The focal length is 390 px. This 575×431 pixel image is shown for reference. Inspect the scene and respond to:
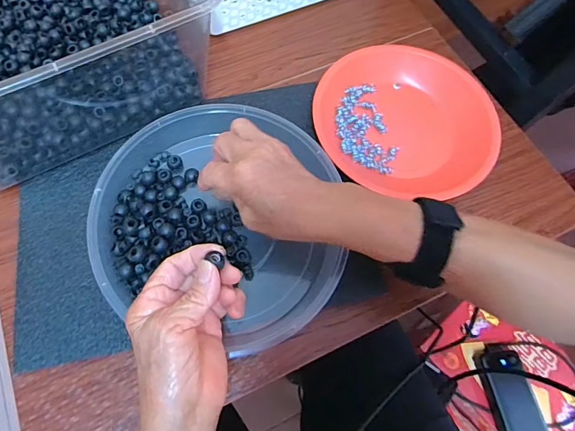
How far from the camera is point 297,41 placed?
1.632 feet

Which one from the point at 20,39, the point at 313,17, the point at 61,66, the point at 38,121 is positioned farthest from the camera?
the point at 313,17

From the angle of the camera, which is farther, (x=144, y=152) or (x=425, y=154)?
(x=425, y=154)

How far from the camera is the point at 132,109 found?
0.380 metres

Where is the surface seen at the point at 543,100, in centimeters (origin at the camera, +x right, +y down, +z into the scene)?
(31.6, -14.8, 52.4)

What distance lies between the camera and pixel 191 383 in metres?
0.258

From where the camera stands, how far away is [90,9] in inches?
17.17

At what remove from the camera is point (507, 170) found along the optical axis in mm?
465

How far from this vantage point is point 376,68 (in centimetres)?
47.4

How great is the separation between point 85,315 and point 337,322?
23.4cm

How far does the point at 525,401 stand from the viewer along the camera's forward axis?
28.69 inches

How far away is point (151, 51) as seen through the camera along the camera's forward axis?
417 mm

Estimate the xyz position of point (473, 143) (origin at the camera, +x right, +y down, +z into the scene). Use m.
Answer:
(0.198, -0.081, 0.448)

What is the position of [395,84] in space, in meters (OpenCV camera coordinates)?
(0.127, -0.160, 0.480)

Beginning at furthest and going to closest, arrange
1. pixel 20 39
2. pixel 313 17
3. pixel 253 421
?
pixel 253 421
pixel 313 17
pixel 20 39

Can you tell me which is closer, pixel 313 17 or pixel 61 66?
pixel 61 66

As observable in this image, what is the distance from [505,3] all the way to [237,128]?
1202 millimetres

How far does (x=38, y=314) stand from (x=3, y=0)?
15.21 inches

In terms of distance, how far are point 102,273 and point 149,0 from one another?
338 mm

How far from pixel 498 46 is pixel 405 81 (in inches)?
7.23

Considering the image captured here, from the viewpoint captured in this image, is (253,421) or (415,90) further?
(253,421)

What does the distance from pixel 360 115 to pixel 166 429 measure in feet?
1.181

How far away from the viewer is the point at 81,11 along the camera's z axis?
43.0 centimetres
